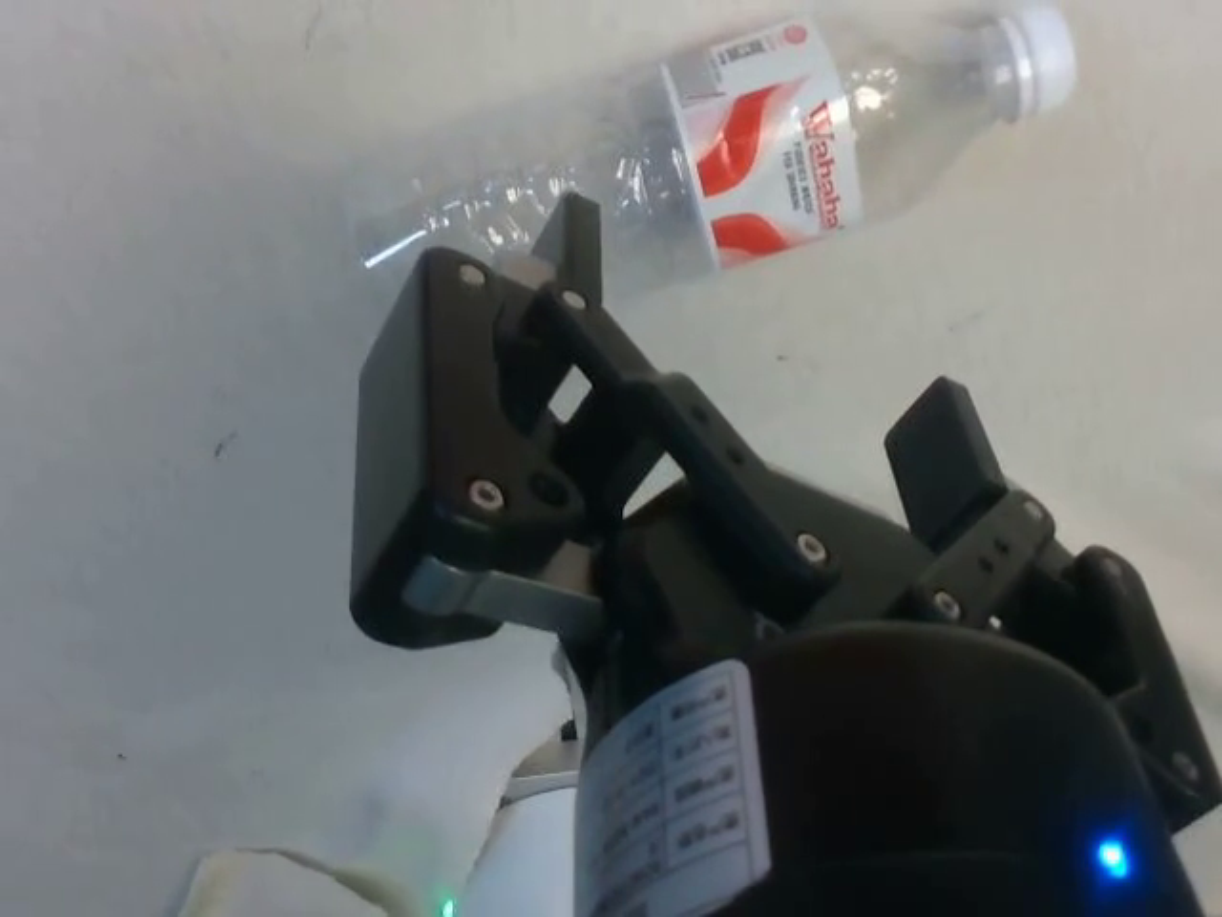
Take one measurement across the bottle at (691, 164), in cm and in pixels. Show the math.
True size ≈ 22.3 cm
Edges: (369, 267), (1072, 44)
Apparent size = √((1072 - 369)² + (267 - 44)²) = 738 px
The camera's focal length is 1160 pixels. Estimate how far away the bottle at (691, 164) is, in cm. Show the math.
Depth = focal length × true size / apparent size = 1160 × 22.3 / 738 = 35.1 cm
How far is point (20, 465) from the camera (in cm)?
46.5
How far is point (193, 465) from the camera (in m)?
0.472
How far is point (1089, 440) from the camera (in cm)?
50.4
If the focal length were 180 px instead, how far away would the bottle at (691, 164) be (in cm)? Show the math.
Depth = focal length × true size / apparent size = 180 × 22.3 / 738 = 5.4 cm
